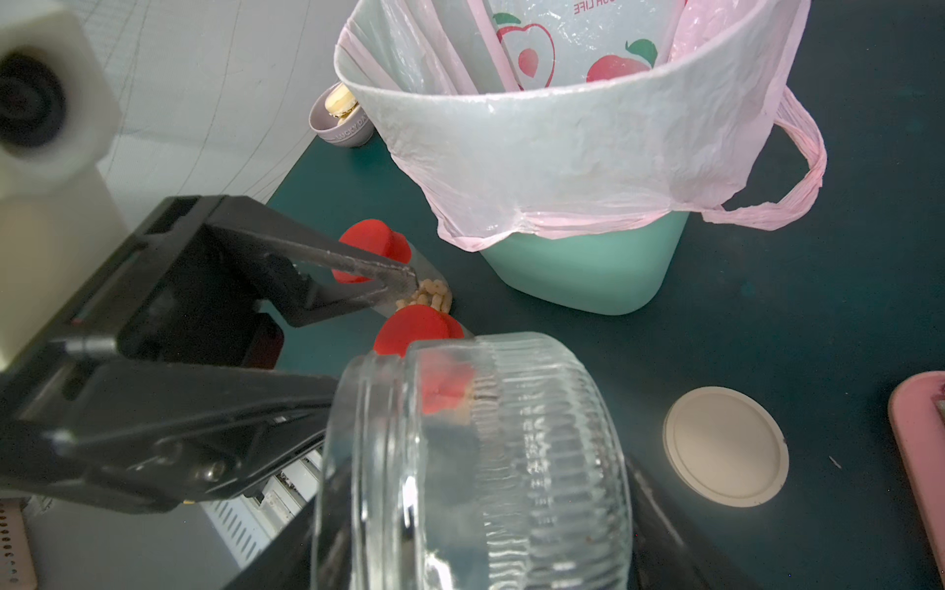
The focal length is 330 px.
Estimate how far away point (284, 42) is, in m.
0.640
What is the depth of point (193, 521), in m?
0.410
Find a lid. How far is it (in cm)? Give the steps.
Position in the image: (723, 439)
Opposite edges: (688, 485), (764, 409)
Span in pixels = sqrt((764 - 688)^2 + (485 - 409)^2) = 107 px
Physical span: about 8.0 cm
Depth = focal length * physical span / span in pixels = 330 * 8.0 / 107 = 24.7 cm
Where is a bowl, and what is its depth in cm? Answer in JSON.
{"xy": [349, 133], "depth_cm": 56.9}
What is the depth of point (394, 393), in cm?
7.5
